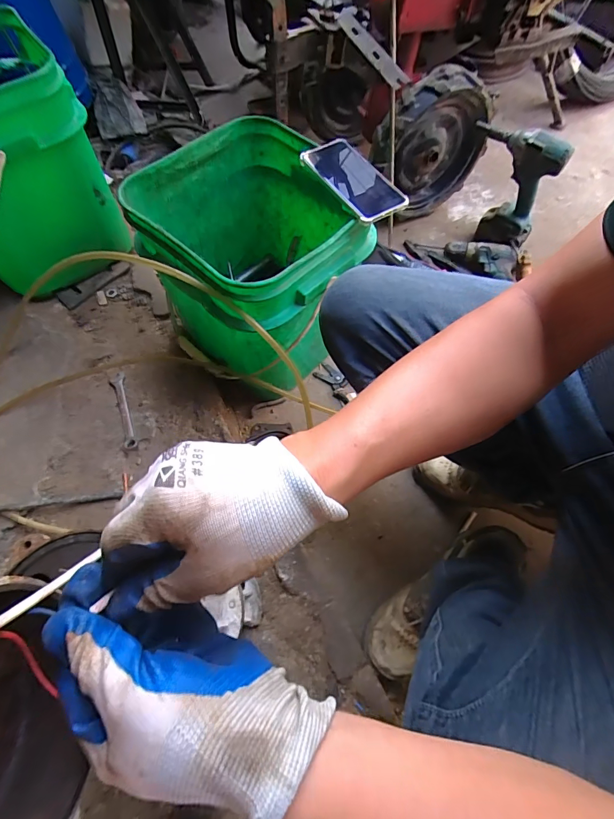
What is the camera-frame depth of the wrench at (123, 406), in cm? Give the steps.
Edges: (116, 374), (130, 450)
Actual span parallel to the image plane ≈ 14.0 cm
Span in pixels = √((130 − 116)² + (450 − 374)²) = 77 px
Focal length ≈ 400 px
Depth = focal length × actual span ÷ span in pixels = 400 × 14.0 ÷ 77 = 72.7 cm
